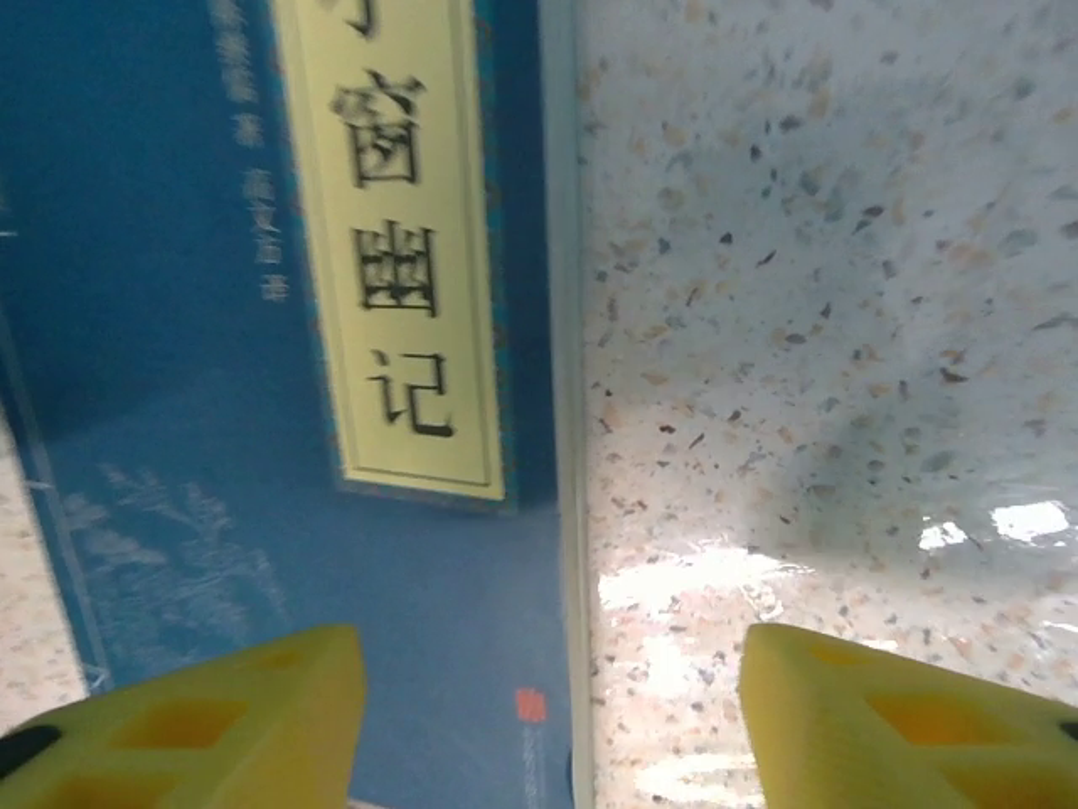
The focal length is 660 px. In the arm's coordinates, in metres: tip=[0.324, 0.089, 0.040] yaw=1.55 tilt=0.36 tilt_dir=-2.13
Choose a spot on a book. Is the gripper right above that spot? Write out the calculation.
Book: pixel (169, 371)
Spot straight below the gripper: (594, 568)
Offset right in the image ~ -0.082 m
Offset up in the image ~ 0.032 m
Image right, in the arm's axes = (cos(yaw), sin(yaw)) = (cos(1.55), sin(1.55)) = (0.021, 1.000)
Image up, in the arm's axes = (-sin(yaw), cos(yaw)) = (-1.000, 0.021)
Move = offset right * image right + offset up * image up = -0.082 * (0.021, 1.000) + 0.032 * (-1.000, 0.021) = (-0.034, -0.081) m
Target = tip + move = (0.324, 0.089) + (-0.034, -0.081) = (0.290, 0.008) m
Distance to move = sqrt((-0.034)**2 + (-0.081)**2) = 0.088 m
Lined up (within 0.02 m)? 0.088 >= 0.02, so no
